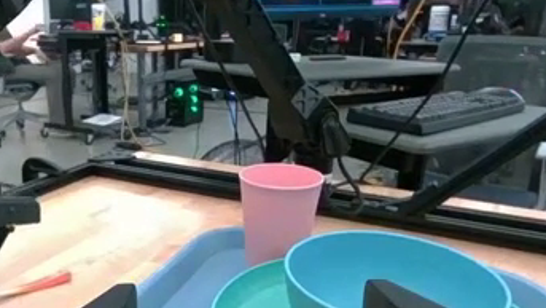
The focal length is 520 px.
The Euclidean distance from the gripper fingertips to the teal bowl @ [396, 299] is 3.0cm.
